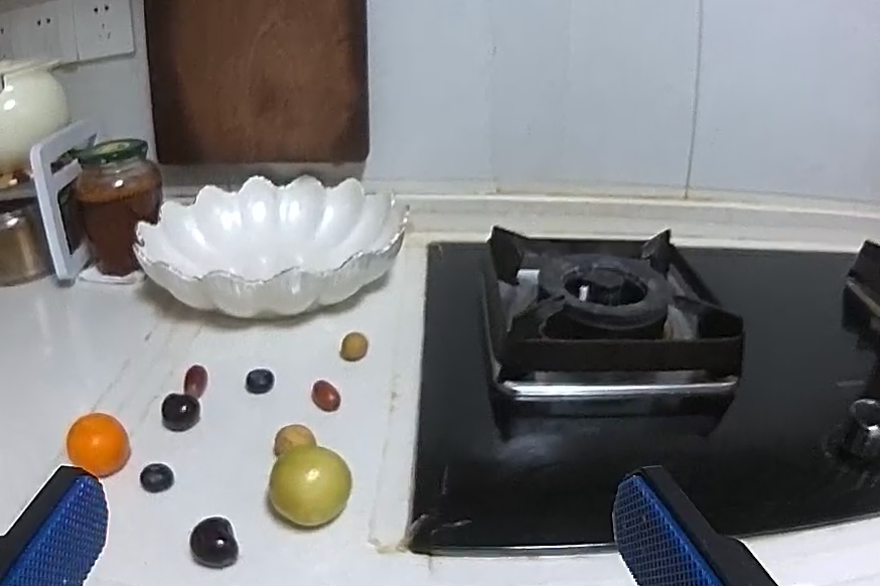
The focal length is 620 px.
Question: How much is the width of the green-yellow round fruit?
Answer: 0.047 m

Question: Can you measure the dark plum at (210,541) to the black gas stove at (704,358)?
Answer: 0.370 m

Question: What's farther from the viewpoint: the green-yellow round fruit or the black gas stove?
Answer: the black gas stove

